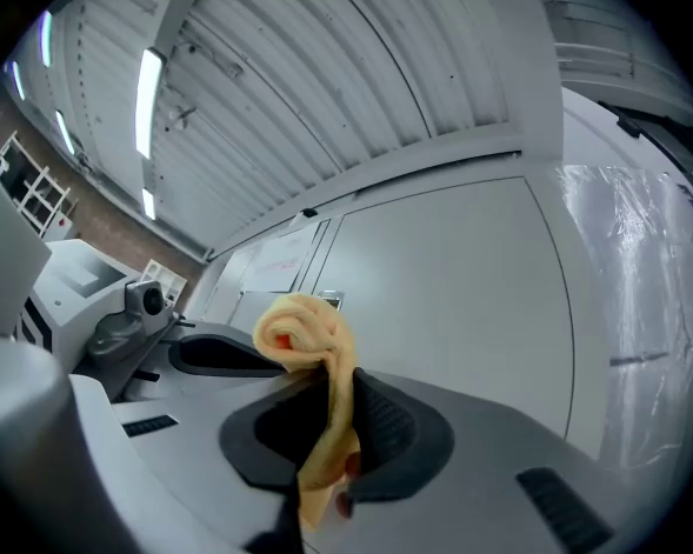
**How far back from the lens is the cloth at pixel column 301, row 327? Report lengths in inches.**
3.6 inches

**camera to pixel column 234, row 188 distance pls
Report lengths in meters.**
1.843 meters

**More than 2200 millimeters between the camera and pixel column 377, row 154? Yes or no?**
No

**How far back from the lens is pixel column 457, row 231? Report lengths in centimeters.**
16.2 centimeters

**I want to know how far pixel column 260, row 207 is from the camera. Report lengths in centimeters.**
208.3 centimeters

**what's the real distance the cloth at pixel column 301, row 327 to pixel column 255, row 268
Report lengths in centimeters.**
38.0 centimeters

